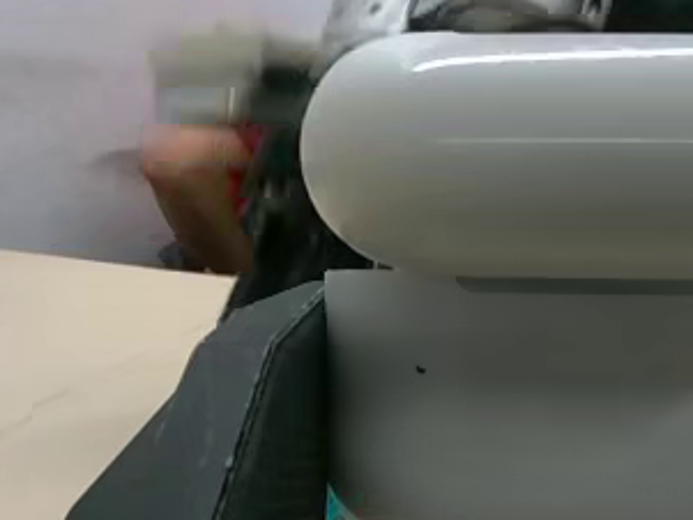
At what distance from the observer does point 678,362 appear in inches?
3.24

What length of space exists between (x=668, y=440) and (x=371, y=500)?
0.096 feet

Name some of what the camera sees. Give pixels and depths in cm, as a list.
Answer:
- case [588,415]: 8.4 cm

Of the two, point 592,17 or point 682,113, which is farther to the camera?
point 592,17

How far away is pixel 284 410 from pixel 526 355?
23mm

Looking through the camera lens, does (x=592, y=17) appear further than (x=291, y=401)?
Yes

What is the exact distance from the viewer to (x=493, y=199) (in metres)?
0.077

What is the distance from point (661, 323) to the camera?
0.082m

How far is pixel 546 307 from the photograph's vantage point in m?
0.085

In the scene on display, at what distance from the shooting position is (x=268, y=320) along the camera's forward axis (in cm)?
9.0

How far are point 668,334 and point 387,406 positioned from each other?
2.8 centimetres

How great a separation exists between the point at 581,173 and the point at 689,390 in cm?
2.4

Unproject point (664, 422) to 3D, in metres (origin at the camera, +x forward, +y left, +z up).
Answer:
(0.082, -0.029, -0.015)

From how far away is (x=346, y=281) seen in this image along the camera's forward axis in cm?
9.1

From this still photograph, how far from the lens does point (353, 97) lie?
77mm

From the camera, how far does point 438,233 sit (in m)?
0.081

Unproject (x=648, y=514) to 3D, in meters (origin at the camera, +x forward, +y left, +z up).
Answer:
(0.082, -0.028, -0.024)
